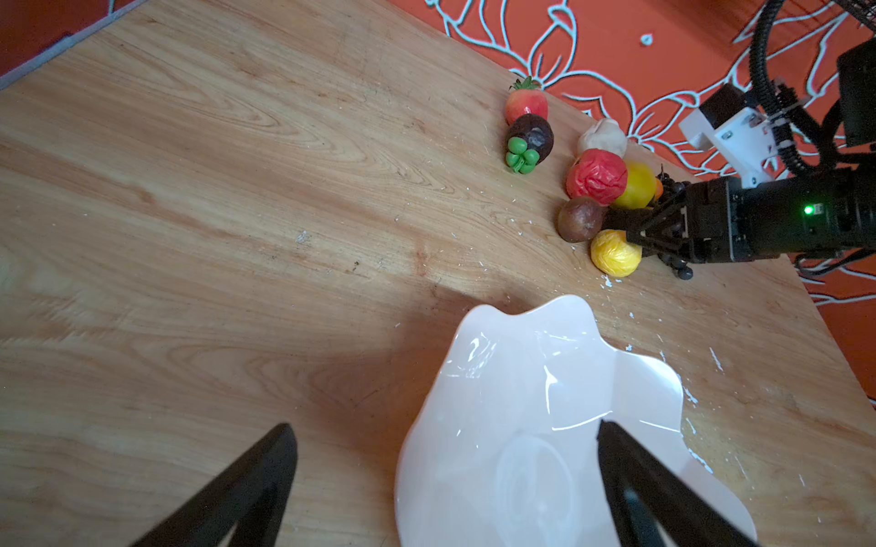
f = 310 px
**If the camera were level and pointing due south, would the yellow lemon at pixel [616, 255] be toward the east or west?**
west

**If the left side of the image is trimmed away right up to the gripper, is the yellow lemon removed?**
no

